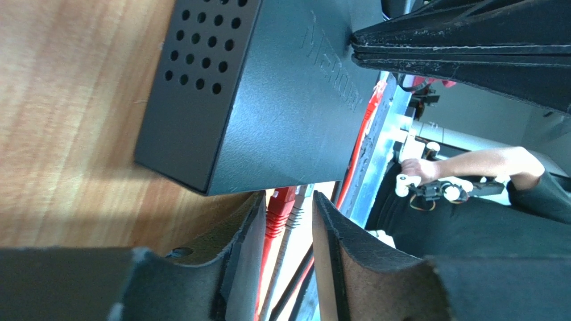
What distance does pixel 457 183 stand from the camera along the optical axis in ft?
2.90

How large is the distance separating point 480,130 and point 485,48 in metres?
4.81

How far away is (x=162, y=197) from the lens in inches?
3.51

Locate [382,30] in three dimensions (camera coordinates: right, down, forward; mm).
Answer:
(37, -53, 115)

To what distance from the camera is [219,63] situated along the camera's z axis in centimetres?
6.4

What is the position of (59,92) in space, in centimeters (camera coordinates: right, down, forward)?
(-4.4, -1.4, 5.5)

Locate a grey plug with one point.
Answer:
(297,212)

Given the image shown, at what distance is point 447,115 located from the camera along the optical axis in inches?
168.26

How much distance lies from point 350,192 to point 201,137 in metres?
0.37

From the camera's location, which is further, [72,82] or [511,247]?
[511,247]

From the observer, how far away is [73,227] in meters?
0.07

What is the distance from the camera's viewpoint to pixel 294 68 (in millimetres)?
85

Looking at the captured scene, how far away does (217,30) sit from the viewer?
0.07 m

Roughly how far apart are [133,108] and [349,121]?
12.6 cm

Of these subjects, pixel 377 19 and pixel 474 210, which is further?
pixel 474 210

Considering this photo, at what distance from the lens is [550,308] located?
2.9cm

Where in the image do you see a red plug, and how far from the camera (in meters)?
[278,212], 0.143 meters

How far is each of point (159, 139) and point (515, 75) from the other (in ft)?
0.37

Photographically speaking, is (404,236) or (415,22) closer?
(415,22)
